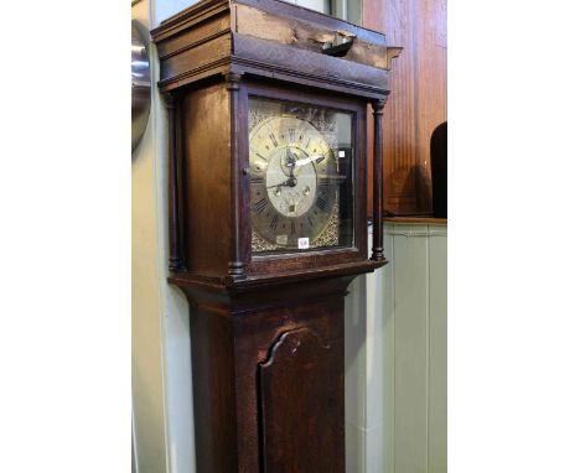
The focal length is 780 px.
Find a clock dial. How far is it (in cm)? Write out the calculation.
Pixel: (300, 176)
Endpoints: (294, 103), (305, 249)
Size in pixels = sqrt((305 - 294)^2 + (249 - 103)^2) = 146 px
Physical size: about 29.0 cm
Distance = focal length * physical size / size in pixels = 780 * 29.0 / 146 = 154.9 cm
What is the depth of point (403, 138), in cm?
198.0
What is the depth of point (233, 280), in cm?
140.9
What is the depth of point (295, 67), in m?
1.452
